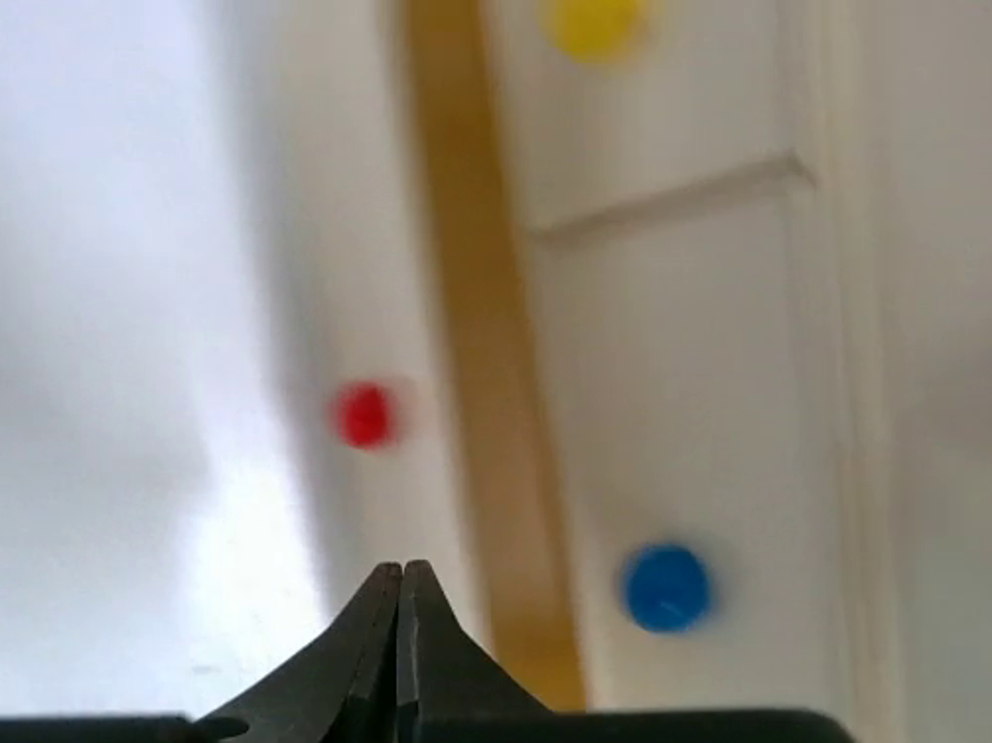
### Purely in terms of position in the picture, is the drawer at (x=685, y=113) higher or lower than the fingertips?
higher

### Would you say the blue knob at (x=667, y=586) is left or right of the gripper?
right

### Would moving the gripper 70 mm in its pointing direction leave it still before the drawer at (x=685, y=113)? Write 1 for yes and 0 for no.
0

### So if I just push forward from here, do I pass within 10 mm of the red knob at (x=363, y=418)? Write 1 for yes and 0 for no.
0

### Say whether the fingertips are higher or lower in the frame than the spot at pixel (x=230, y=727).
higher

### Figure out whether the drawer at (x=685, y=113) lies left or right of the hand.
right

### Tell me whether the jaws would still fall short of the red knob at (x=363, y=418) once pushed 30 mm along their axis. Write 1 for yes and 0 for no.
1

